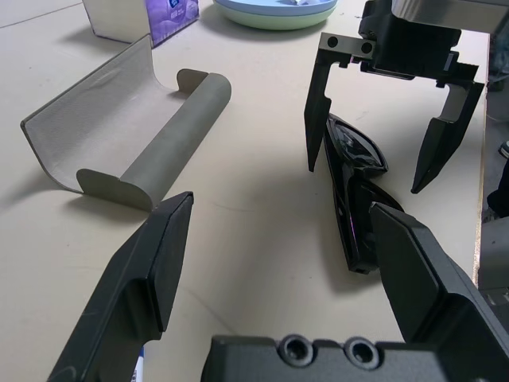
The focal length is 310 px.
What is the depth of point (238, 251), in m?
0.205
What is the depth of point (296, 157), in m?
0.270
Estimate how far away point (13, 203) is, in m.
0.222
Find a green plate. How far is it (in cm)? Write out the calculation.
Position in the image: (274, 23)
Opposite edges: (223, 14), (324, 19)
Span in the image = √((324 - 223)² + (19 - 14)²) = 101 px
Actual span ≈ 15.1 cm
Depth = focal length × actual span / span in the image = 310 × 15.1 / 101 = 46.3 cm
